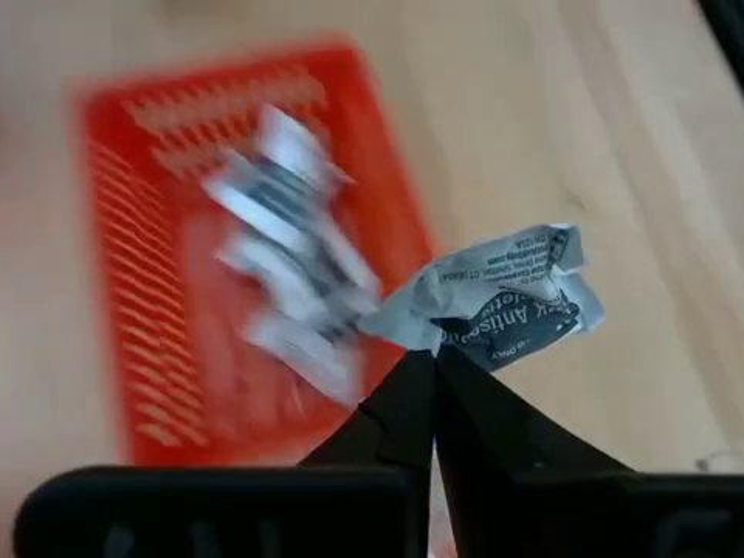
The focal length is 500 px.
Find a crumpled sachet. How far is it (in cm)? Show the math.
Pixel: (498, 295)
Endpoints: (459, 252), (501, 368)
Apparent span = √((501 − 459)² + (368 − 252)²) = 123 px
Actual span ≈ 2.6 cm
Distance = focal length × actual span / apparent span = 500 × 2.6 / 123 = 10.6 cm
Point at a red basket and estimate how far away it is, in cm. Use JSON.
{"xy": [141, 279], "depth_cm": 19.2}
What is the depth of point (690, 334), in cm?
23.7
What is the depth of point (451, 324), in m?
0.105
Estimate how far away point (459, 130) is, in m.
0.271
